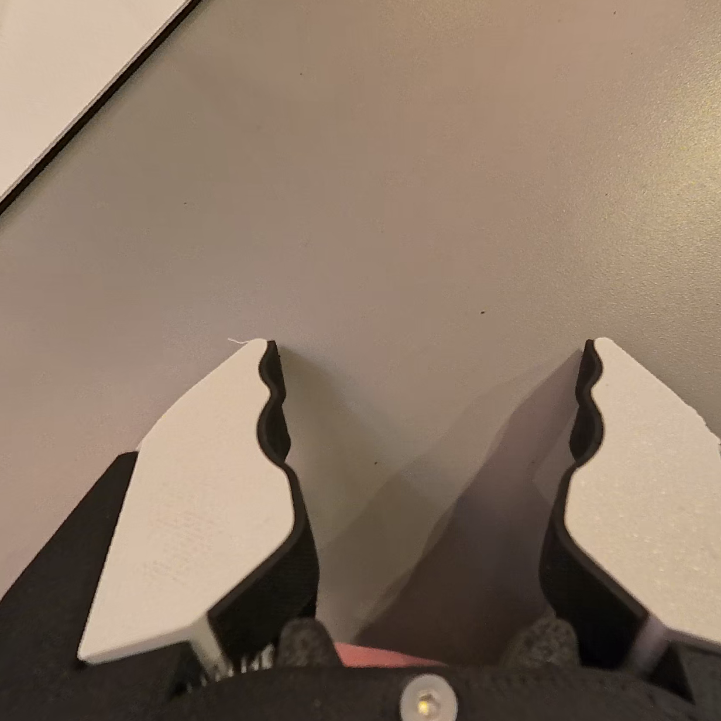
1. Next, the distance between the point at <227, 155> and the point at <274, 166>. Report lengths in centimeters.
1.6cm
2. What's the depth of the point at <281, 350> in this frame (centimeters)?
14.8cm
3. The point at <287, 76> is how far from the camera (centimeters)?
16.5cm
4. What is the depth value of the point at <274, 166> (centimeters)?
16.0cm
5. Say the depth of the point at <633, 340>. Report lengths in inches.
5.2in
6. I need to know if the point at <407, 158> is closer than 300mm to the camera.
Yes
